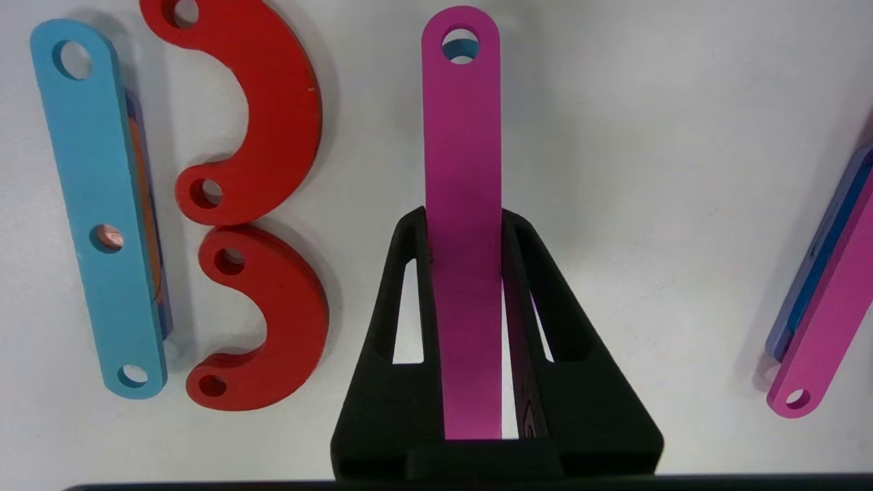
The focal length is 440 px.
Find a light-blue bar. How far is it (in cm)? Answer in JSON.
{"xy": [95, 204], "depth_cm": 12.9}
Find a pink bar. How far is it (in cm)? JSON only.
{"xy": [461, 151], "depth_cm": 11.1}
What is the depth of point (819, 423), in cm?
19.0
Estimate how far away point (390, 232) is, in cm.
15.0
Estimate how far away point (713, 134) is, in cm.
14.5
